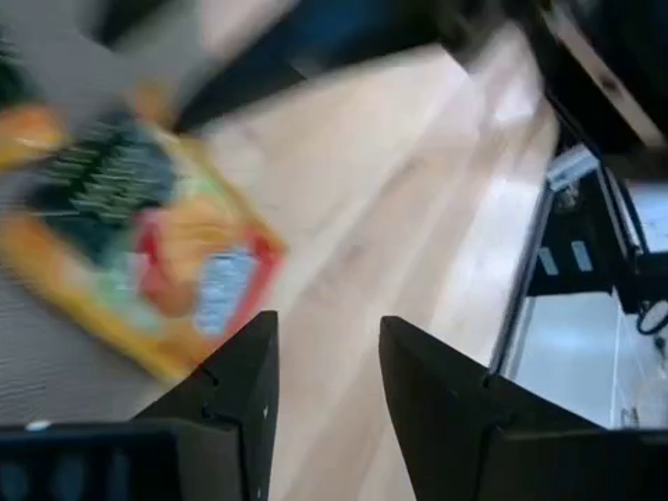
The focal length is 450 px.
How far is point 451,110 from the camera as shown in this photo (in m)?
0.302

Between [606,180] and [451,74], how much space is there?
1.105 ft

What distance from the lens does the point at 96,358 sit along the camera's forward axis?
0.355ft

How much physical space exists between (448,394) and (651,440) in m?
0.035

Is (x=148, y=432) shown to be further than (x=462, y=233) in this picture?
No

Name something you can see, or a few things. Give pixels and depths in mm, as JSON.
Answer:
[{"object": "orange sachet", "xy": [146, 244], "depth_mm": 123}]

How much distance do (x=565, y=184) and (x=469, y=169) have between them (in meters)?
0.203

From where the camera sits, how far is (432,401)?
0.078 metres

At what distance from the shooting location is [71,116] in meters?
0.111

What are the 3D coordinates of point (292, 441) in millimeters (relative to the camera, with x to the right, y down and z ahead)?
(-14, 66, 154)

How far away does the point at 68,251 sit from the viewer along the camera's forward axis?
0.106 metres

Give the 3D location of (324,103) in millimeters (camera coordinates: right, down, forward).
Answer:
(-4, -64, 198)

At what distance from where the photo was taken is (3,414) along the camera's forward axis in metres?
0.091

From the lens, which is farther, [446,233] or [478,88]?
[478,88]

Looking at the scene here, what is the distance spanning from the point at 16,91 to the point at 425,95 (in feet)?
0.733

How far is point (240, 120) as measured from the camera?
15.8cm

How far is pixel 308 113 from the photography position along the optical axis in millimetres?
188

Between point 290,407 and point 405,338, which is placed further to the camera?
point 290,407
